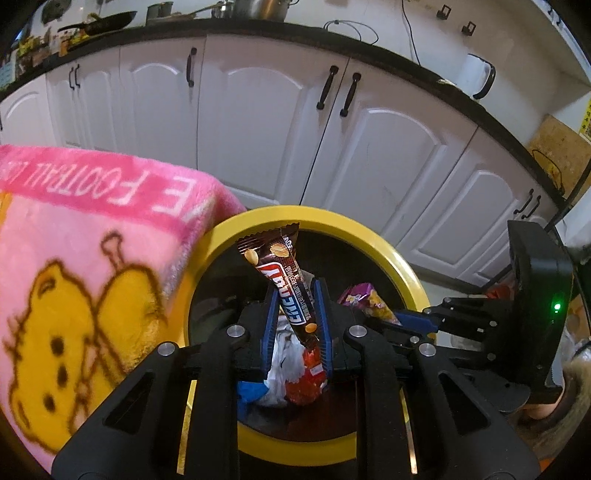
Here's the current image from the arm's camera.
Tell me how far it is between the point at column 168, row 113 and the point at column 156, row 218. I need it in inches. 26.3
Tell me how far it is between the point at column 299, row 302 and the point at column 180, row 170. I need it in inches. 7.2
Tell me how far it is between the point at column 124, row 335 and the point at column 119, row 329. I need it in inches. 0.2
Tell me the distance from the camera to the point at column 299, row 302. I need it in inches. 4.4
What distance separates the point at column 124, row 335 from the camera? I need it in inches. 3.9
